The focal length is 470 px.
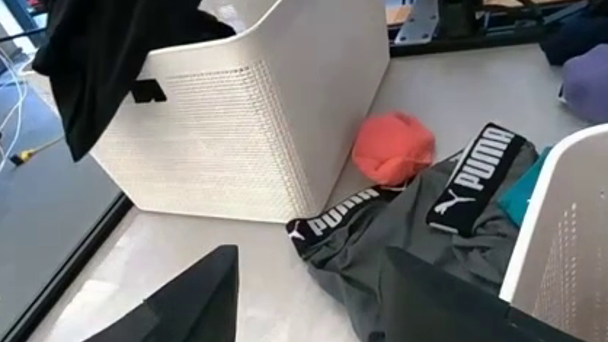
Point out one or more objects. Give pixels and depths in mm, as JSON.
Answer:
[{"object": "grey Puma garment", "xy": [421, 211], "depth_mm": 432}]

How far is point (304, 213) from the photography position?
0.478 meters

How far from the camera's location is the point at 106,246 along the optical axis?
22.26 inches

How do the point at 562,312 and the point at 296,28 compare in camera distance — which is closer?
the point at 562,312

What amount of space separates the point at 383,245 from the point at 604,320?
0.218 meters

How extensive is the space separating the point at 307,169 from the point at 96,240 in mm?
306

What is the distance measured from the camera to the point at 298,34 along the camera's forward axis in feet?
1.321

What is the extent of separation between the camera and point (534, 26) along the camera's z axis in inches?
24.72

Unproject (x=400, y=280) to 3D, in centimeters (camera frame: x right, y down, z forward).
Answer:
(1.7, 2.0, 8.8)

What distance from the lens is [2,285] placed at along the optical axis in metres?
1.962

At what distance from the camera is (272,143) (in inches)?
16.15

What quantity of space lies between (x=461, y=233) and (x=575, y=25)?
0.311 meters

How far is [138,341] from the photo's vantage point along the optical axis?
0.200 feet

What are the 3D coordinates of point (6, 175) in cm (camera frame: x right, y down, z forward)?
(-189.6, 2.5, 279.9)

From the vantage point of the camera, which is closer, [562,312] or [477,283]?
[562,312]

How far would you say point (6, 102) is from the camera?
385.4 centimetres

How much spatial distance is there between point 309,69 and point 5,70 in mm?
5071

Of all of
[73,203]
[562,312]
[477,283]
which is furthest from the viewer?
[73,203]
